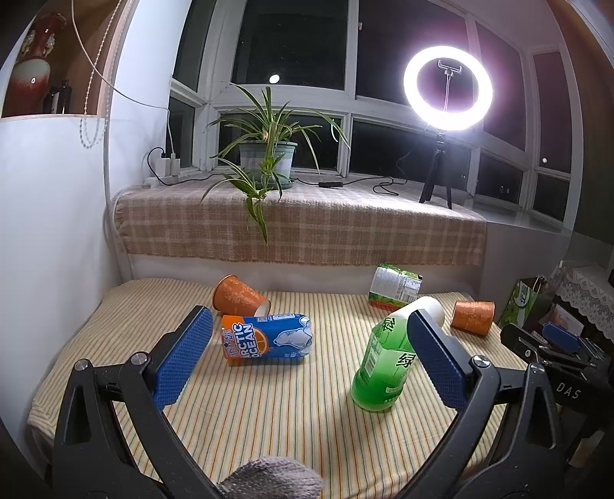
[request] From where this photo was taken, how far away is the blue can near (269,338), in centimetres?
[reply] 28.9 centimetres.
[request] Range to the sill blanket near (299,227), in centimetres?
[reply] 45.8 centimetres.
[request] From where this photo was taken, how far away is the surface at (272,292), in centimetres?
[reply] 48.5 centimetres.
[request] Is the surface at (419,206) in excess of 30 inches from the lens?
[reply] No.
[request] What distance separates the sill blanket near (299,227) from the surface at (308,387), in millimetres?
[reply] 290 millimetres.
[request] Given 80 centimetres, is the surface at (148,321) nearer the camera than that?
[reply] Yes.
